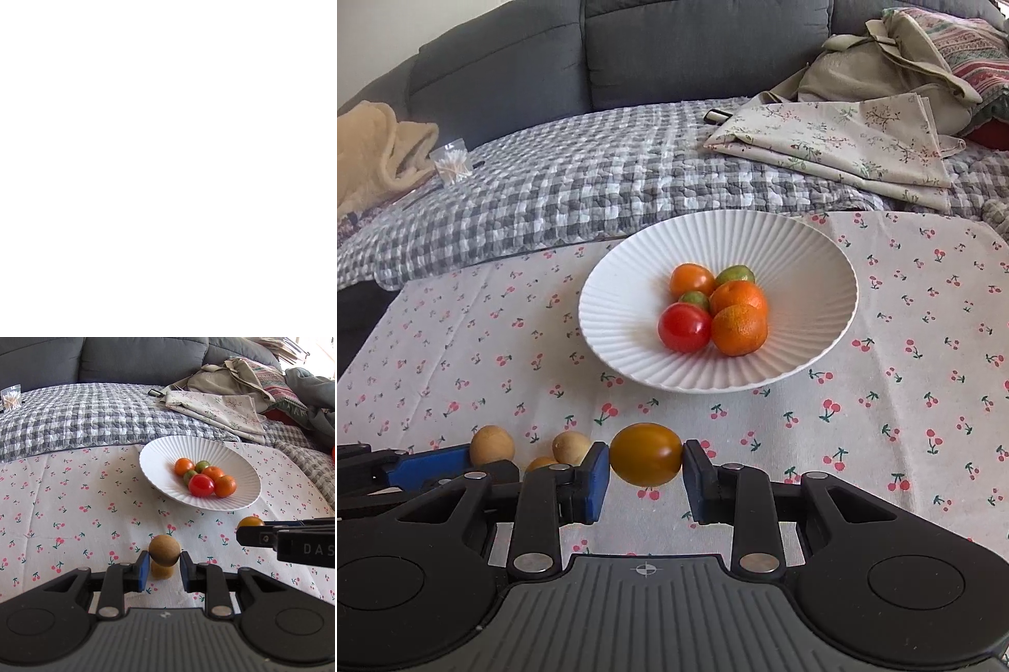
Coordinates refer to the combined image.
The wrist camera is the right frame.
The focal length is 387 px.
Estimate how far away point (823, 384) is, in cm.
25.2
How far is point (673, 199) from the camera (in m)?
0.407
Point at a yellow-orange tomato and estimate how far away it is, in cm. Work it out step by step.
Location: (646, 453)
Endpoints: (645, 423), (645, 487)
Span in the image = 487 - 423 = 64 px
Physical span ≈ 2.4 cm
Depth = focal length · physical span / span in the image = 387 · 2.4 / 64 = 14.5 cm
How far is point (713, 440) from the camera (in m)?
0.245
